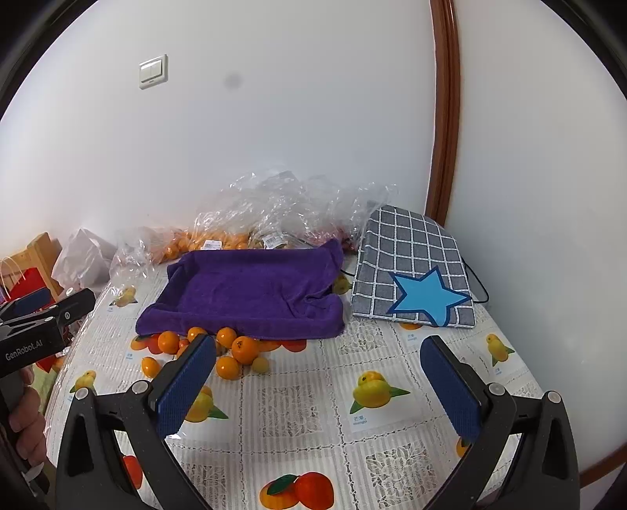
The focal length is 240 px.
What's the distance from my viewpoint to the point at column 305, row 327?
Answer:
Around 357 mm.
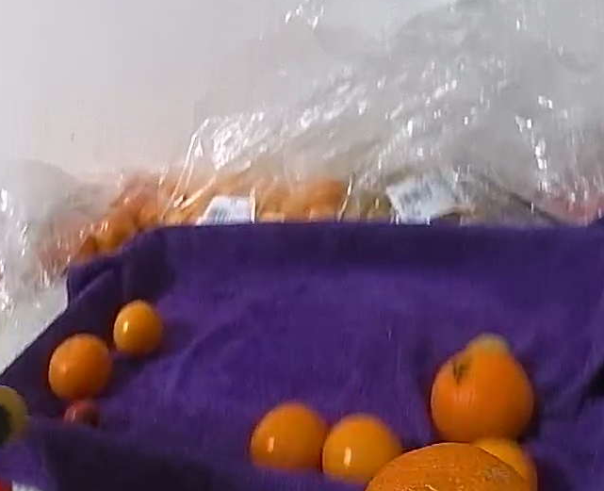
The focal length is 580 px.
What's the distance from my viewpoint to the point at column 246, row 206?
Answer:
Around 457 mm.
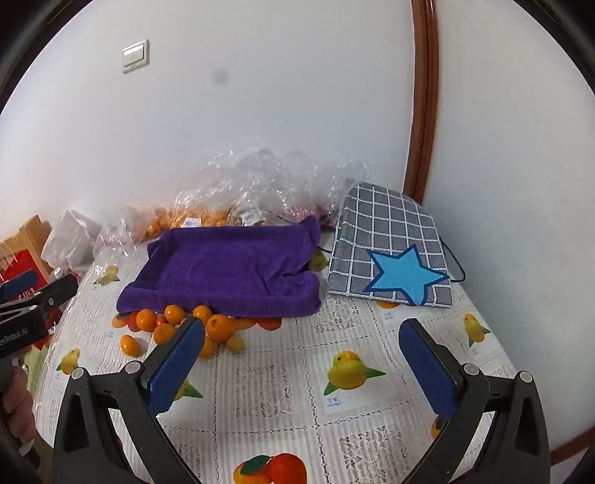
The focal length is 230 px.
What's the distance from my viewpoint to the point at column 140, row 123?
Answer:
Around 439 mm.
